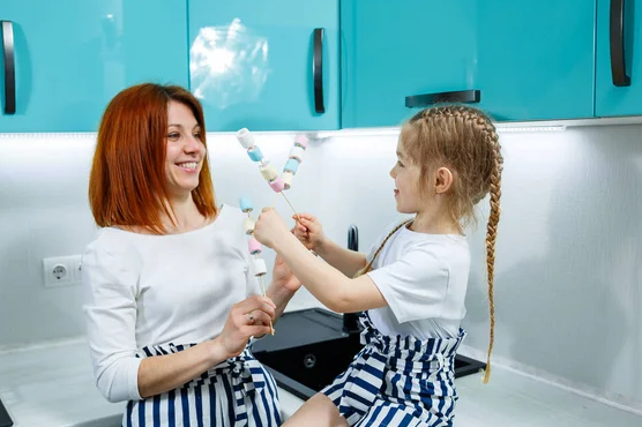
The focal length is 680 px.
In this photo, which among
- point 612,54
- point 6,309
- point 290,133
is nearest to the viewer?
point 612,54

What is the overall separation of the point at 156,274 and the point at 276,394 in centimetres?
38

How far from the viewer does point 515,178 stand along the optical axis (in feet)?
5.43

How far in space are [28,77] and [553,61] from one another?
1.04 metres

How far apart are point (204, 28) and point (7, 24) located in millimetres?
432

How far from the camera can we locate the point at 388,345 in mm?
1258

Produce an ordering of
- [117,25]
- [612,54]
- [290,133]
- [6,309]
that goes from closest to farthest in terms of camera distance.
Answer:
1. [612,54]
2. [117,25]
3. [6,309]
4. [290,133]

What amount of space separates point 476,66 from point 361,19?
44cm

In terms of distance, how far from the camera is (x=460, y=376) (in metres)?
1.64

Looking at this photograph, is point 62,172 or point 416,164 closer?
point 416,164

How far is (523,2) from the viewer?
4.14 feet

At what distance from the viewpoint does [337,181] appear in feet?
7.34

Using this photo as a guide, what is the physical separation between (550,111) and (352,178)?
1.00 meters

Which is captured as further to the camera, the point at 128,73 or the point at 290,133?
the point at 290,133

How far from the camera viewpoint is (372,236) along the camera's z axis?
2.11 metres

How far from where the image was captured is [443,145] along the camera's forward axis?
4.02 ft

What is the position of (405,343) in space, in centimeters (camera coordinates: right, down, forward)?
(15, 24, 124)

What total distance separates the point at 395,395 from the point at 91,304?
22.0 inches

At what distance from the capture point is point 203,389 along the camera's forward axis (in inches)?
49.3

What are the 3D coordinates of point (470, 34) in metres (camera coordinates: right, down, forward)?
(0.30, -0.36, 1.36)

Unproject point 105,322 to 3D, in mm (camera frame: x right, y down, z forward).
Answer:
(-364, 184, 1155)

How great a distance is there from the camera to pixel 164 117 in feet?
4.08

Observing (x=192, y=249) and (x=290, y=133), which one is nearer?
(x=192, y=249)
